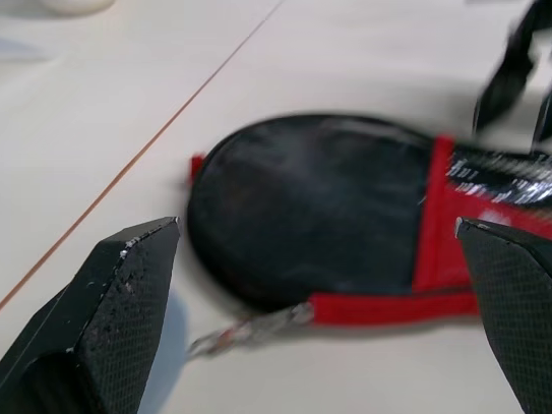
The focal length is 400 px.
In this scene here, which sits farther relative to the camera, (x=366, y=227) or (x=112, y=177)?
(x=112, y=177)

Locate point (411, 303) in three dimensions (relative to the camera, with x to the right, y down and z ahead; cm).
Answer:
(6.6, 4.8, 19.7)

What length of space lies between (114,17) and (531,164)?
1.594 feet

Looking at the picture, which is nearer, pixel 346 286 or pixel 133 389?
pixel 133 389

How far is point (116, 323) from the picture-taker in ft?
0.216

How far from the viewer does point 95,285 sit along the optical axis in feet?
0.213

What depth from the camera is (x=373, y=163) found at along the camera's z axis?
0.284m

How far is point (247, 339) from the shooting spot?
0.667 ft

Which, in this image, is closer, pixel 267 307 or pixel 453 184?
pixel 267 307

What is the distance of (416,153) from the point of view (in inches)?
11.34

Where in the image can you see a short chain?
(250,330)

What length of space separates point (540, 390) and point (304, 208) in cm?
18.9

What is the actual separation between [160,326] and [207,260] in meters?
0.144

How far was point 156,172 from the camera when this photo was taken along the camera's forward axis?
0.293m

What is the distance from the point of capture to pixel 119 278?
68 millimetres

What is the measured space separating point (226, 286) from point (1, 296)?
0.123 metres

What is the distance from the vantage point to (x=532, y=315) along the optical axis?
71mm

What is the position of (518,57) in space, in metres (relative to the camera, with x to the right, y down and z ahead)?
(0.177, -0.109, 0.286)
